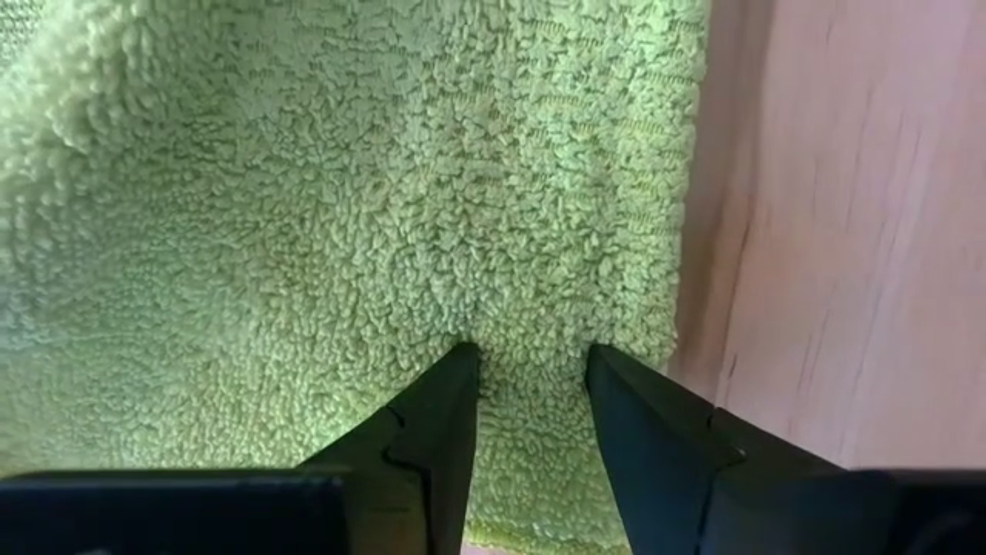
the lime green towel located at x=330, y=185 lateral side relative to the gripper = left
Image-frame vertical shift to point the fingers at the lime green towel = up
